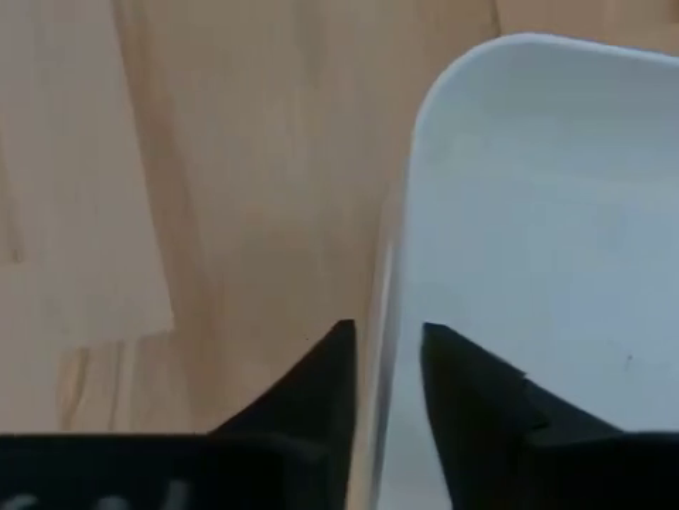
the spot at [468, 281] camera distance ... 148 mm
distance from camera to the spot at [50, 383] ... 162 mm
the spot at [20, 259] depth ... 161 mm
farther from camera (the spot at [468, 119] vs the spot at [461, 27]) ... the spot at [461, 27]
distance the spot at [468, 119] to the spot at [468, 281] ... 50 mm
